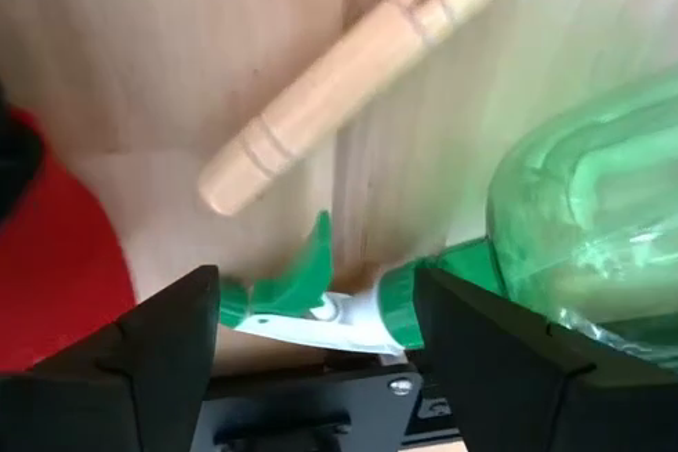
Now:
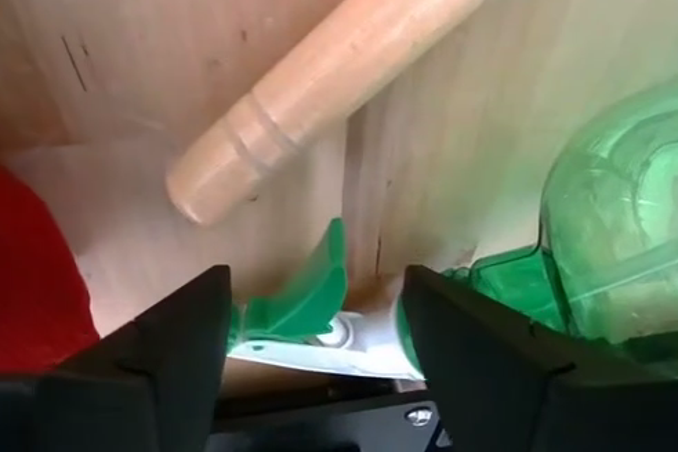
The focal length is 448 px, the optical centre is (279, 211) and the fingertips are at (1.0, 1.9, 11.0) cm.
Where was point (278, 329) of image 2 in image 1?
[279, 304]
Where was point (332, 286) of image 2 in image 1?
[320, 268]
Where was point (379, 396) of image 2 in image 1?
[366, 368]
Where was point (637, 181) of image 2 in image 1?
[568, 182]
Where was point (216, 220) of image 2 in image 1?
[233, 213]
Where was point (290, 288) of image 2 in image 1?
[289, 269]
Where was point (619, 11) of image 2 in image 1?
[544, 49]
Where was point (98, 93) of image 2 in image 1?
[146, 114]
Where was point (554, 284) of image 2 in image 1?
[495, 266]
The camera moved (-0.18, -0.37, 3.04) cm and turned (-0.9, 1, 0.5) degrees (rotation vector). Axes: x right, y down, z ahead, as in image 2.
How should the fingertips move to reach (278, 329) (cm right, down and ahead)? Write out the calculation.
Same point in image 1: (279, 304)
Lens distortion: small
Corrected for the turn = (279, 304) rotated by (0.9, -1, -0.5) degrees = (272, 297)
Shift in y = 297 − 329 = -32 px
Pixels from centre = 297 − 211 = 86 px
Depth = (focal length × move down − pixels from centre × move ahead) / shift = (448 × (-0.37) − 86 × 3.04) / (-32) = (-165.76 − 261.44) / (-32) = -427.2 / (-32) = 13.3 cm
Right of the camera = (x − centre x) × depth / focal length = (278 − 279) × 13.3 / 448 = 0.0 cm
Down from the camera = (y − centre y) × depth / focal length = (329 − 211) × 13.3 / 448 = 3.5 cm
Offset = (right, down, depth) − fingertips = (0.0, 3.5, 13.3) − (1.0, 1.9, 11.0) = (-1.0, 1.6, 2.3) cm
Is that point where the fingertips would close? no
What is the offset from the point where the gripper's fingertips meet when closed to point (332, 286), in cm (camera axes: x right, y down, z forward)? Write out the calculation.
Same point in image 1: (320, 268)
Lens distortion: small
Corrected for the turn = (320, 268) rotated by (0.9, -1, -0.5) degrees = (313, 260)
Shift in y = 260 − 286 = -26 px
Pixels from centre = 260 − 211 = 49 px
Depth = (focal length × move down − pixels from centre × move ahead) / shift = (448 × (-0.37) − 49 × 3.04) / (-26) = (-165.76 − 148.96) / (-26) = -314.72 / (-26) = 12.1 cm
Right of the camera = (x − centre x) × depth / focal length = (332 − 279) × 12.1 / 448 = 1.4 cm
Down from the camera = (y − centre y) × depth / focal length = (286 − 211) × 12.1 / 448 = 2.0 cm
Offset = (right, down, depth) − fingertips = (1.4, 2.0, 12.1) − (1.0, 1.9, 11.0) = (0.4, 0.1, 1.1) cm
Is that point where the fingertips would close? maybe
